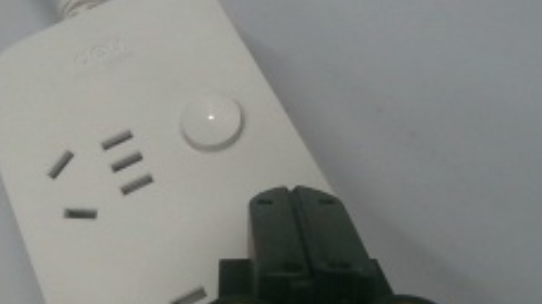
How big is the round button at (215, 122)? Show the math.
Real span ~ 1.4 cm
Opposite edges: (181, 122), (241, 122)
Apparent span = 241 - 181 = 60 px
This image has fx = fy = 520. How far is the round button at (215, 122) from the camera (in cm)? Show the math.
Distance = focal length * real span / apparent span = 520 * 1.4 / 60 = 12.1 cm
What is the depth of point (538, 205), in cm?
14.1
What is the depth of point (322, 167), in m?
0.15
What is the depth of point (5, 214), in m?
0.15
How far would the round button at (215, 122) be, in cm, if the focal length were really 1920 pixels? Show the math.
Distance = focal length * real span / apparent span = 1920 * 1.4 / 60 = 44.8 cm
